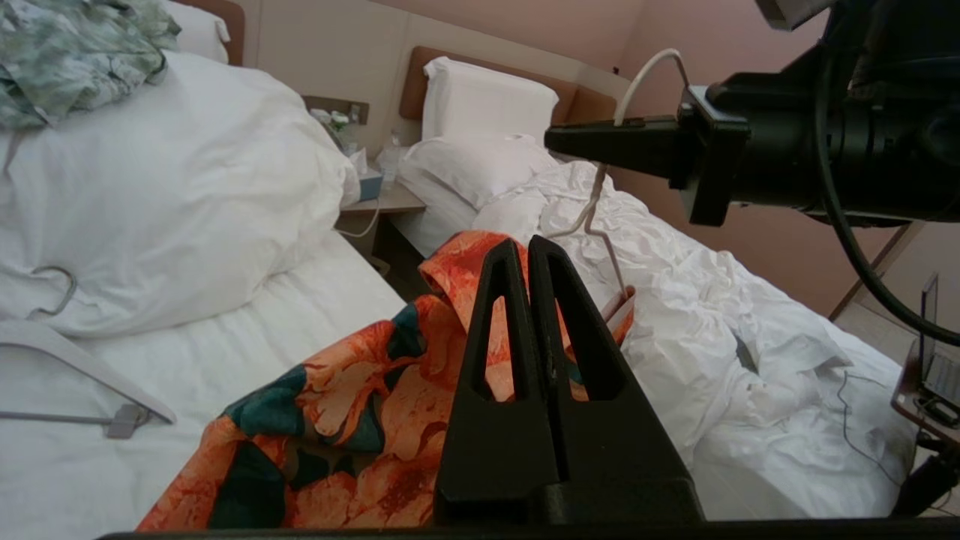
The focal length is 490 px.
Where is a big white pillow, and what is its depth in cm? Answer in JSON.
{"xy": [481, 163], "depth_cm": 174.7}
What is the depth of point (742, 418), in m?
1.121
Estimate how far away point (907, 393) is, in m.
1.086
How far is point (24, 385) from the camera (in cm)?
69.3
